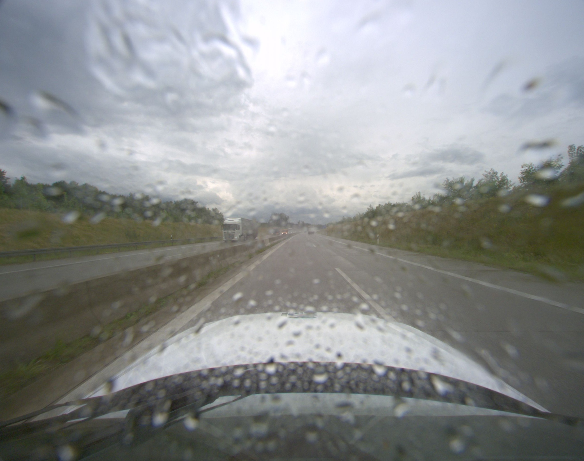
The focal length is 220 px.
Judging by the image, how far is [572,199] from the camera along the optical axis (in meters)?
12.7

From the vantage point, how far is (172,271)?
5.64 metres

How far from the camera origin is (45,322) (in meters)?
2.76

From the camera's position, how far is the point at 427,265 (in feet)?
29.7

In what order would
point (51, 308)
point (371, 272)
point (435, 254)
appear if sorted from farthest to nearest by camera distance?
point (435, 254) → point (371, 272) → point (51, 308)

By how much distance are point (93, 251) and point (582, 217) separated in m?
34.2

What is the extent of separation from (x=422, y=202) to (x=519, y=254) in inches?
1063

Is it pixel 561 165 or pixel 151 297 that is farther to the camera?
pixel 561 165

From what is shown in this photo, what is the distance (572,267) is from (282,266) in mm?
11122

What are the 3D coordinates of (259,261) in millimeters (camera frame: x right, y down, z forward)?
(-1795, 1563, 10606)

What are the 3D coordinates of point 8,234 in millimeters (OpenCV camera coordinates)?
(-21234, 381, 16137)

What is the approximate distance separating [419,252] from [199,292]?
13373mm

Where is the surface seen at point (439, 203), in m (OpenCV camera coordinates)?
(19.56, -3.44, 29.76)

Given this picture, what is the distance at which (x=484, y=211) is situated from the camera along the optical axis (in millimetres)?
18715

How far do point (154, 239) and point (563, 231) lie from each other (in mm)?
37658

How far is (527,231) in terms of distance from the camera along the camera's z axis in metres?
12.8

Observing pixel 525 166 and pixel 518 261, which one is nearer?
pixel 518 261

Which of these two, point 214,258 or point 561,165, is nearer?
point 214,258

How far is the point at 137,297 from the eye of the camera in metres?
4.26

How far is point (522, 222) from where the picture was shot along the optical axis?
1278 centimetres

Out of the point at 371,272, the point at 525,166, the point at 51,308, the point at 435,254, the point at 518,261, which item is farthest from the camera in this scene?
the point at 525,166

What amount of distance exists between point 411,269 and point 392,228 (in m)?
27.1

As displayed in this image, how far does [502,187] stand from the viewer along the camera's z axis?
22.0 metres
